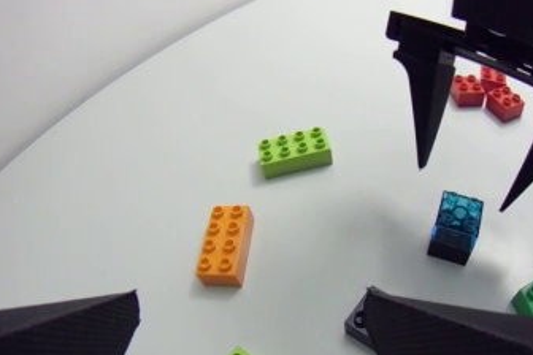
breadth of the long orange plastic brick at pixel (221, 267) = 34 millimeters
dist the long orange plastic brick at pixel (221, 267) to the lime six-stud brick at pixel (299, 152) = 123 millimeters
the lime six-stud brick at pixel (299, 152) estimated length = 64 millimeters
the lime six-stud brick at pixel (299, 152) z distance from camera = 310 millimeters
